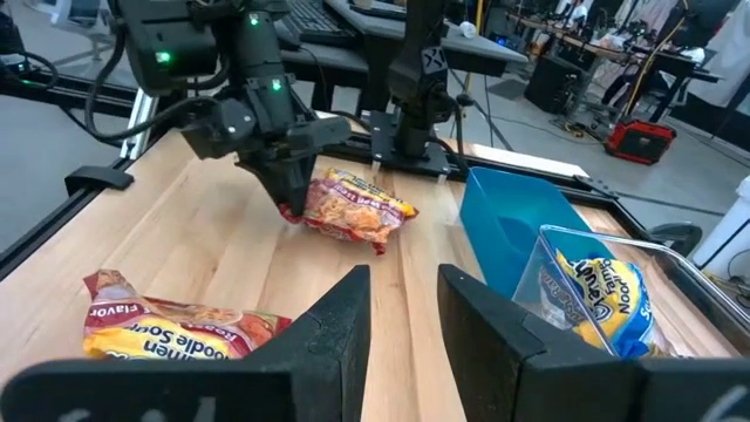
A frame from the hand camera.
Prompt: Turned upside down by a half turn, would the image show the blue-and-yellow noodle packet at (607, 283) in its left half?
Response: yes

Prompt: Reading this image like a line of Arabic text, which would you reach first, the blue-and-yellow noodle packet at (607, 283) or the red-yellow packet at (138, 327)?
Response: the blue-and-yellow noodle packet

Prompt: A gripper heading camera-right to come level with the red-yellow packet at (138, 327) halts here. Which error is this, overshot or stopped short?
Response: overshot

